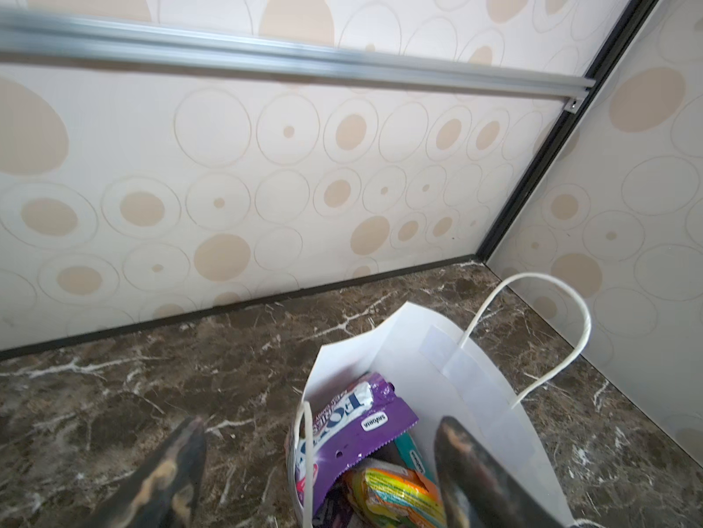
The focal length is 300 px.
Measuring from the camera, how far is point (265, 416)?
0.452 metres

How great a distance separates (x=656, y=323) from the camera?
67.1 centimetres

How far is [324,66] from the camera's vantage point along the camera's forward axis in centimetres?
38.6

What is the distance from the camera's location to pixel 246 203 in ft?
1.627

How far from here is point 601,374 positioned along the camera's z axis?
29.94 inches

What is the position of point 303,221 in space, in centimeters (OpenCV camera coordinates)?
(-9.8, -7.8, 58.3)

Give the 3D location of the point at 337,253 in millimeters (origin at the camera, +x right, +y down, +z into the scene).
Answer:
(-37, -23, 686)

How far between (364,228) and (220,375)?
40.6cm

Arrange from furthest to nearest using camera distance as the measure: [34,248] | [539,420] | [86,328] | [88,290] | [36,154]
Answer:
[539,420] > [86,328] > [88,290] > [34,248] > [36,154]

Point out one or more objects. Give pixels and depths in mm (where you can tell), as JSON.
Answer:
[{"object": "cord handle", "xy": [309, 475]}, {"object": "paper bag", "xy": [472, 388], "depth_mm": 300}]

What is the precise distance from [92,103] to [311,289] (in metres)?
0.485

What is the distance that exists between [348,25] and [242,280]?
0.449 m

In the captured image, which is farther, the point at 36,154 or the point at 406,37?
the point at 406,37

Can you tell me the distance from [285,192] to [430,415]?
0.392m

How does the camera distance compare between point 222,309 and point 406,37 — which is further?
point 222,309

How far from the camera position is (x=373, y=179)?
60.0 cm

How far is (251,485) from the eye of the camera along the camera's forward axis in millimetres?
386

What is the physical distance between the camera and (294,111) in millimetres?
438
